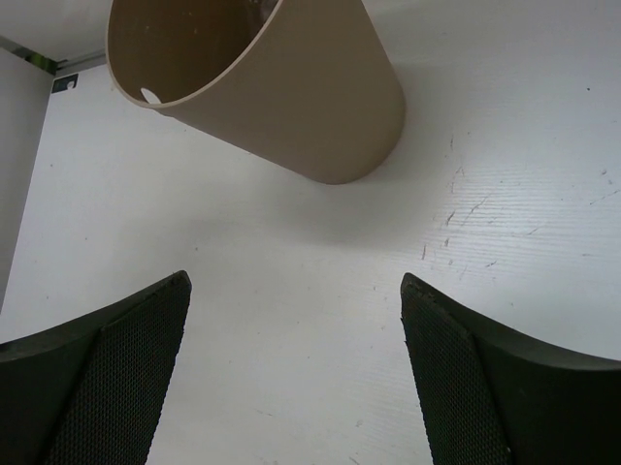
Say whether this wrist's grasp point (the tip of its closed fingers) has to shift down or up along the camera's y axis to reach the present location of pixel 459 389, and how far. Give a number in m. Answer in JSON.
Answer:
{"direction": "down", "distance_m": 0.020}

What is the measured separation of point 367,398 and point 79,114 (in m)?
0.82

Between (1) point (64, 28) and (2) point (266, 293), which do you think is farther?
(1) point (64, 28)

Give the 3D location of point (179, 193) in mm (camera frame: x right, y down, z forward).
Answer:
(-207, -71, 600)

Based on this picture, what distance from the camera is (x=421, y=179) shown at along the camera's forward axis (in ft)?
1.34

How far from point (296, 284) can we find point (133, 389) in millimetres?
365

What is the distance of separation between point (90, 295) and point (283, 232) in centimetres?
42.4

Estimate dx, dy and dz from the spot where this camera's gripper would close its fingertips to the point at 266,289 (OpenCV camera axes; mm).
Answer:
(-50, 49, 338)

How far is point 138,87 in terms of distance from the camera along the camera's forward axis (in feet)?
0.98

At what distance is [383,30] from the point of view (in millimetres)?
463

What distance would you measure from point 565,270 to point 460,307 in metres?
0.29

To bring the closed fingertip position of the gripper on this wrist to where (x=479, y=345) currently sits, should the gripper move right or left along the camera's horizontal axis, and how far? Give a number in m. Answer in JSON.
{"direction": "right", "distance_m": 0.042}

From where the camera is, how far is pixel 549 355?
7.2cm

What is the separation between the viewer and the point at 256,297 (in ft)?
1.62

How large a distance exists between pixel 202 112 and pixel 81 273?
59.2 centimetres

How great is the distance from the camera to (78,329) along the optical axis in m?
0.09

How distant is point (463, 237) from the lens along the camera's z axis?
378mm

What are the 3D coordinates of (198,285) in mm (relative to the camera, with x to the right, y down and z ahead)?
(-162, 68, 548)

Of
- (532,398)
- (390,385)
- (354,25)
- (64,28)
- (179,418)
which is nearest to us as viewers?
(532,398)

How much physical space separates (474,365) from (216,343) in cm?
47.5

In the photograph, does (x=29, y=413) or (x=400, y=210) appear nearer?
(x=29, y=413)

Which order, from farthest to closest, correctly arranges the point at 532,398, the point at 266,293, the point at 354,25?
the point at 266,293, the point at 354,25, the point at 532,398

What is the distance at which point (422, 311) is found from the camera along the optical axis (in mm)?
119

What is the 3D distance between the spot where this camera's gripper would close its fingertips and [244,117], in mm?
163

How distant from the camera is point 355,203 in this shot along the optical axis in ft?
1.46

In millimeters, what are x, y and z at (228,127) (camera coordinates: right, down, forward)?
(-61, -82, 281)

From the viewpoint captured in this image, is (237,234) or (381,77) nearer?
(381,77)
